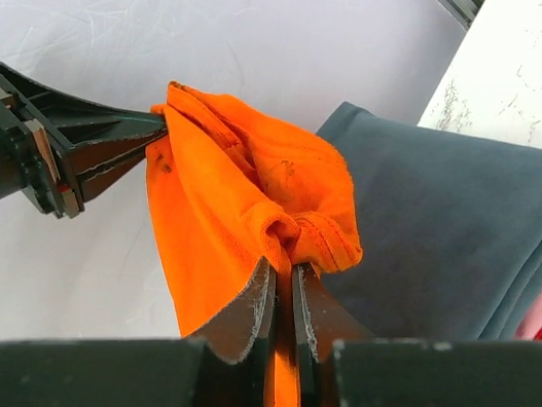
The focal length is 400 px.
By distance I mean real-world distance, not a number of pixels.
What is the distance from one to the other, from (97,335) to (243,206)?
1.236 ft

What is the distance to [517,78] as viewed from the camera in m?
0.351

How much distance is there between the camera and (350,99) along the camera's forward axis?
18.69 inches

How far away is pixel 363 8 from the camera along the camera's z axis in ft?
1.484

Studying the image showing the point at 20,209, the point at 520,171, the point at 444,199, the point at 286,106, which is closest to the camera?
the point at 520,171

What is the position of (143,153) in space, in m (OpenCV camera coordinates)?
(-0.090, -0.035, 0.289)

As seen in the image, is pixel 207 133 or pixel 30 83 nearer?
pixel 207 133

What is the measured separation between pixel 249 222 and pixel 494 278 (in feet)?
0.389

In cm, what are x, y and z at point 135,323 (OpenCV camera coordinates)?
(-15.3, 13.5, 45.8)

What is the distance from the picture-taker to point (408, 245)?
235mm

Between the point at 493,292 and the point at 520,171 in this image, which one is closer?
the point at 493,292

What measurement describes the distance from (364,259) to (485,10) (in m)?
0.346

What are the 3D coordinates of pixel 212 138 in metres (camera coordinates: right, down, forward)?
(-0.028, -0.031, 0.196)

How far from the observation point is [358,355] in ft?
0.107

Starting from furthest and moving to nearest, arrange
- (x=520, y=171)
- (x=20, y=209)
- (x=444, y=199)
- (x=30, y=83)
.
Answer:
(x=20, y=209) → (x=30, y=83) → (x=444, y=199) → (x=520, y=171)

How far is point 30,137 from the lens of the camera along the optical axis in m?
0.226

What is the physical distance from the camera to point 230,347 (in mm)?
71

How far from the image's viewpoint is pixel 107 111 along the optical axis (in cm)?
28.6

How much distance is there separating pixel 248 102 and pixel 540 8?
0.295m

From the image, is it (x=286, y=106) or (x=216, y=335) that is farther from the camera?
(x=286, y=106)

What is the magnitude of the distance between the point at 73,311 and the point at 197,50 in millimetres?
302

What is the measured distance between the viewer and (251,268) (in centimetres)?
15.0

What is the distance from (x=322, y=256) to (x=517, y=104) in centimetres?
30.3
